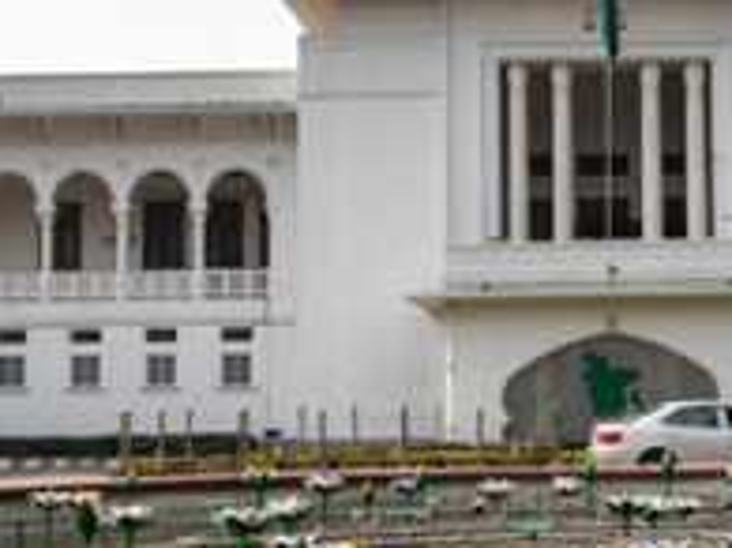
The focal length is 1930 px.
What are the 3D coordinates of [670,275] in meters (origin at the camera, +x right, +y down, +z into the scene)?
(5.12, 0.04, 32.24)

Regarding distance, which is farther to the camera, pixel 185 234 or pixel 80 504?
pixel 185 234

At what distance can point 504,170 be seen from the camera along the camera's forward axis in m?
34.8

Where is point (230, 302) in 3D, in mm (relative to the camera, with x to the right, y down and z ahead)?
(-2478, 513, 36612)

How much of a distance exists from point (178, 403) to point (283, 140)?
5333 millimetres

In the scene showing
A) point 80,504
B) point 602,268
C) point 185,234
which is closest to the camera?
point 80,504

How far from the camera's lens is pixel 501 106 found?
34.7 m

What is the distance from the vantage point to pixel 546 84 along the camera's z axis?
36.0 meters

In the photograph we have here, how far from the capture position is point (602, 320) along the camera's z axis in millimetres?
32568

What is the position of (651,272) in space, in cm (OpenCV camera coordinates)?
(480, -2, 3225)

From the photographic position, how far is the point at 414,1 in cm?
3487

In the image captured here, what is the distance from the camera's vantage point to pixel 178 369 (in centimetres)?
3666

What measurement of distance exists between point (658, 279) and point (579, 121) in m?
6.57

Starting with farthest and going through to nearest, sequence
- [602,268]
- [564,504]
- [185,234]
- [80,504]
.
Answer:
[185,234], [602,268], [564,504], [80,504]

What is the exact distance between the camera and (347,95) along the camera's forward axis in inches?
1377

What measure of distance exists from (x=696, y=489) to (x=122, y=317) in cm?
1744

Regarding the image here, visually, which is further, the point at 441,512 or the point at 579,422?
the point at 579,422

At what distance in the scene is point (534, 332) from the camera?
3274 centimetres

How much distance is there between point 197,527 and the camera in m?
19.4

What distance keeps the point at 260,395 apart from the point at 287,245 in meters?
2.90

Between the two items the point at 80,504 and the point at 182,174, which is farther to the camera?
the point at 182,174

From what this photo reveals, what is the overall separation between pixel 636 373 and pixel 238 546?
61.7 feet

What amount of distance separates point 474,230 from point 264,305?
4.80 m
